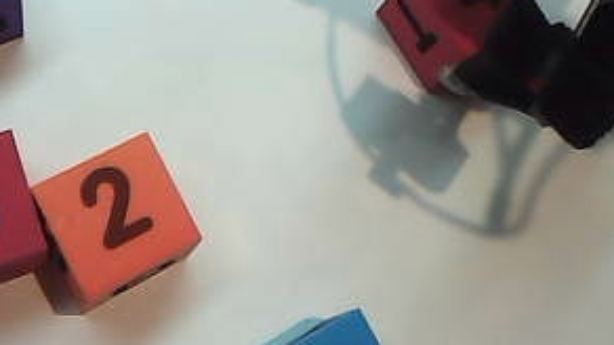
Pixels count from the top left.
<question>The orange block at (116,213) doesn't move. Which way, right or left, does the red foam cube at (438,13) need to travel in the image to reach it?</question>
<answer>left</answer>
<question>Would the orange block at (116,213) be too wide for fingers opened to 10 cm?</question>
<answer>no</answer>
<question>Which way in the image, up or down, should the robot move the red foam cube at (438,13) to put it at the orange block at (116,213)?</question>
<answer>down</answer>
